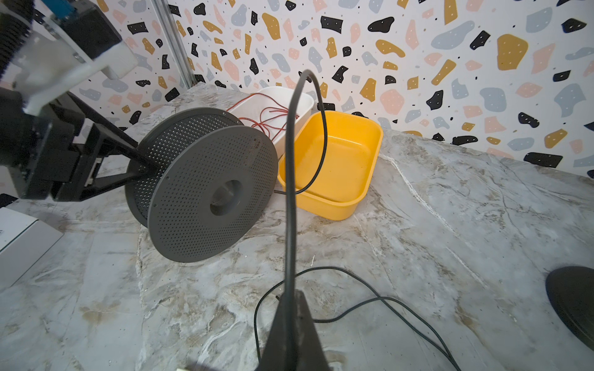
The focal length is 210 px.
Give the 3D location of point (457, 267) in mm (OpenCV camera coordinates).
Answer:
(255, 122, 322)

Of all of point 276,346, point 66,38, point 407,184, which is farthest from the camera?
point 407,184

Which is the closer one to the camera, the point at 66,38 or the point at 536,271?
the point at 66,38

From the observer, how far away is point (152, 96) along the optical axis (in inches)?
27.29

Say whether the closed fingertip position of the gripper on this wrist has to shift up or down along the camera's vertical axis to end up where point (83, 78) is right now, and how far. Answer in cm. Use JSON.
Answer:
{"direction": "up", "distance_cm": 13.2}

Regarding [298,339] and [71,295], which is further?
[71,295]

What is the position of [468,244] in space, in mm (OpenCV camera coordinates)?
(290, 95, 344)

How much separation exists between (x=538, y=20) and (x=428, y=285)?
0.439 meters

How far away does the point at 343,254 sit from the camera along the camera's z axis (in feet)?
1.121

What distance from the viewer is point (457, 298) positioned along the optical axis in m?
0.295

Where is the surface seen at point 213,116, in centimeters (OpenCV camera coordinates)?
(-10.5, -8.4, 28.0)

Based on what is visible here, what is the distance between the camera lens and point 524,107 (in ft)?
1.363

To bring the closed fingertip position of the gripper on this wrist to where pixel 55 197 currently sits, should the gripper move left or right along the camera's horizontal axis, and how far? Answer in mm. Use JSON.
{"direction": "left", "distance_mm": 198}

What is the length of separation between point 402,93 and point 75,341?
2.364 feet

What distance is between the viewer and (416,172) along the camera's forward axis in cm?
44.8

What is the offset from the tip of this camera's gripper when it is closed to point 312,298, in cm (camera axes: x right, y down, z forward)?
(3.2, 10.6, 20.8)

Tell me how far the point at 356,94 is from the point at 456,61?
20.7cm

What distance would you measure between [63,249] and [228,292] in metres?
0.314

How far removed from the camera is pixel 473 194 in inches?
16.04

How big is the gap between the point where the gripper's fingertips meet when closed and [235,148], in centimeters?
20.2

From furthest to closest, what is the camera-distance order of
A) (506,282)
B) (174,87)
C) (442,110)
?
1. (174,87)
2. (442,110)
3. (506,282)

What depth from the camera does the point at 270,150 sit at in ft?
1.031

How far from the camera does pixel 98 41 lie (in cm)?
16.9

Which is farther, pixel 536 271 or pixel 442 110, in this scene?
pixel 442 110

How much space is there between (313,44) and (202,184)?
1.489 ft

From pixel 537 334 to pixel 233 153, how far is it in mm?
442

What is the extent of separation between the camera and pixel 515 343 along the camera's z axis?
26.3 cm
